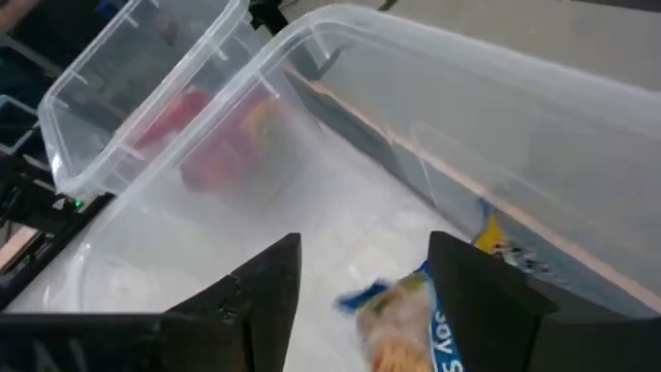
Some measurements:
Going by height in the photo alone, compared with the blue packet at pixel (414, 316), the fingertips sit higher.
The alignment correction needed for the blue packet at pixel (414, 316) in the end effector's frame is 3.8 centimetres right and 8.2 centimetres down.
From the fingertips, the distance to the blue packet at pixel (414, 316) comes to 10.9 centimetres.
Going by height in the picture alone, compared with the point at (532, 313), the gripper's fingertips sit higher.
